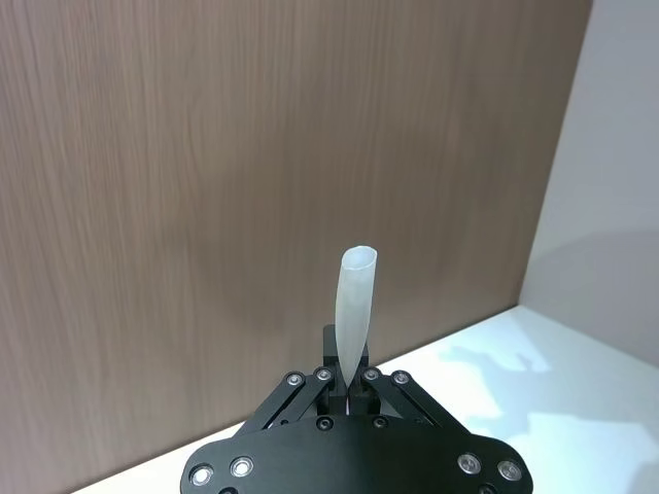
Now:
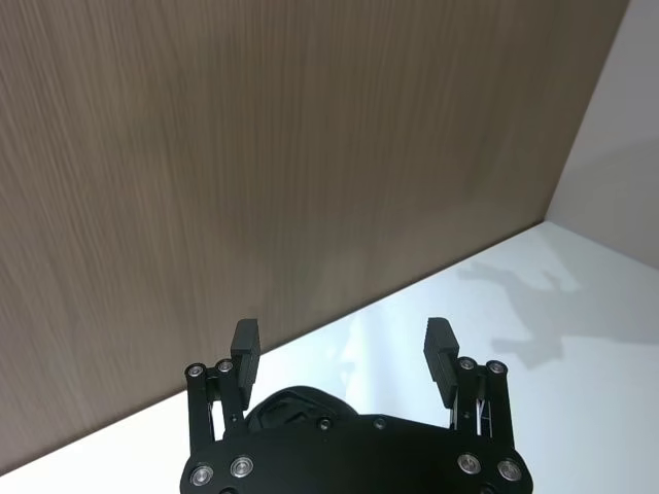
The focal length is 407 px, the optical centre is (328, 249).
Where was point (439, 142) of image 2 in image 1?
[409, 240]
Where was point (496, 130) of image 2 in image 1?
[461, 229]
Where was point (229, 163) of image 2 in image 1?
[235, 256]
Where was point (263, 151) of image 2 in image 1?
[261, 248]
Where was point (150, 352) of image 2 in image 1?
[161, 408]
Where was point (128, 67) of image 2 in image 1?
[169, 192]
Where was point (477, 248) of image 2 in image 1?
[456, 331]
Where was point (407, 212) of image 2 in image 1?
[385, 297]
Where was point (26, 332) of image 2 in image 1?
[70, 382]
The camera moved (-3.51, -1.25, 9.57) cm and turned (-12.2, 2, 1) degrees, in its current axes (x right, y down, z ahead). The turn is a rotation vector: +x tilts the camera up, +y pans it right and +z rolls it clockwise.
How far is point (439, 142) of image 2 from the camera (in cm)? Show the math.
Match in image 1: (409, 240)
Lens distortion: small
Without the rotation = (409, 240) rotated by (12.2, -2, -1) degrees = (395, 151)
Shift in x = 395 - 439 = -44 px
Pixels from centre = 395 - 328 = 67 px
Depth = (focal length * move right - pixels from centre * move ahead) / shift = (407 * (-3.51) - 67 * 9.57) / (-44) = (-1428.57 - 641.19) / (-44) = -2069.76 / (-44) = 47.0 cm
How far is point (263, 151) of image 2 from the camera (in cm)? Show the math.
Match in image 1: (261, 248)
Lens distortion: small
Without the rotation = (261, 248) rotated by (12.2, -2, -1) degrees = (244, 161)
Shift in x = 244 - 263 = -19 px
Pixels from centre = 244 - 328 = -84 px
Depth = (focal length * move right - pixels from centre * move ahead) / shift = (407 * (-3.51) - (-84) * 9.57) / (-19) = (-1428.57 - (-803.88)) / (-19) = -624.69 / (-19) = 32.9 cm
